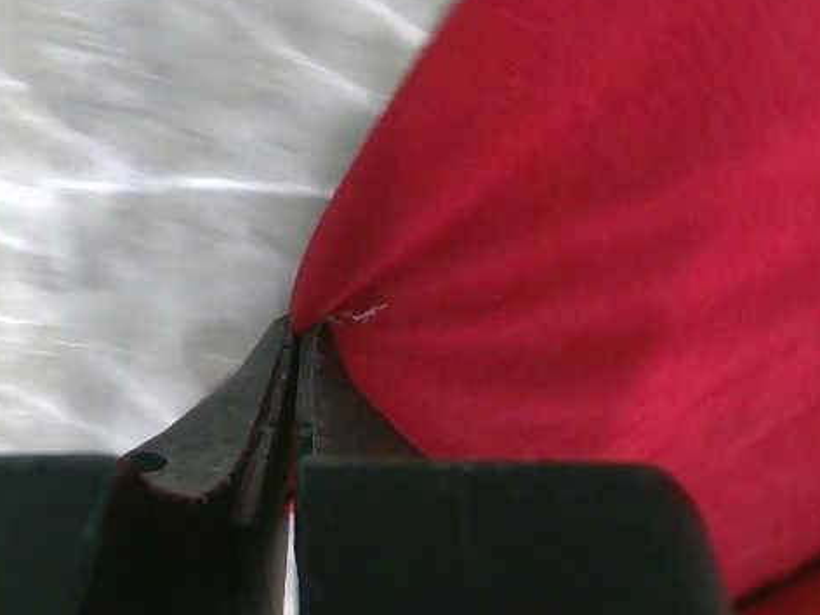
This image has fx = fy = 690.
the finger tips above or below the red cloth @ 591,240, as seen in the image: Below.
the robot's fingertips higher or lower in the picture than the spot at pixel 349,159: Lower.
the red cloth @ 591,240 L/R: Right.
